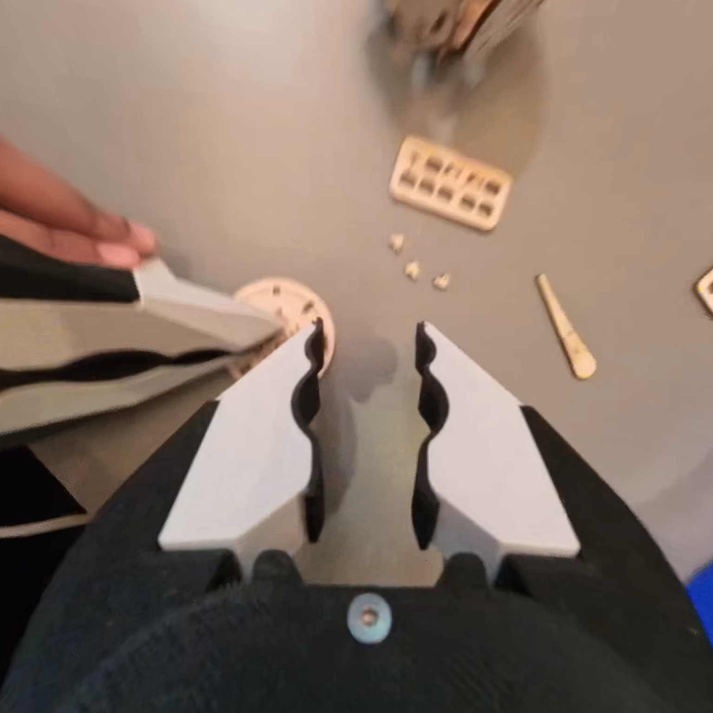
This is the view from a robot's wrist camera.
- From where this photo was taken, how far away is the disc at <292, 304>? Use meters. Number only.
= 0.177
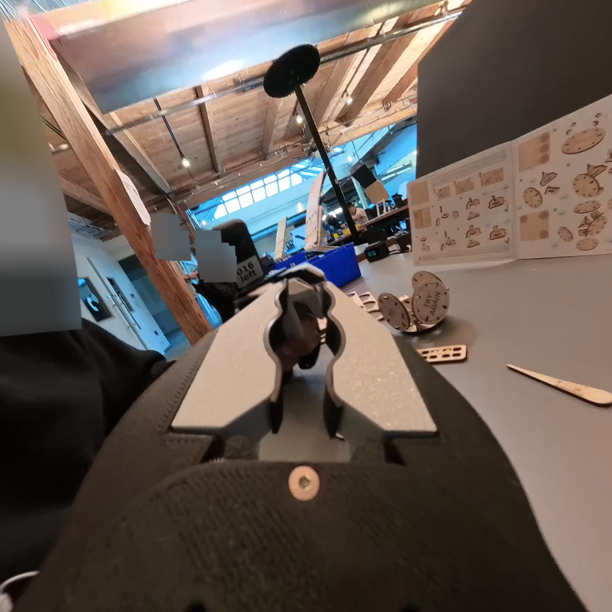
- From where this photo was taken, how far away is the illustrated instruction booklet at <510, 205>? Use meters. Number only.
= 0.381
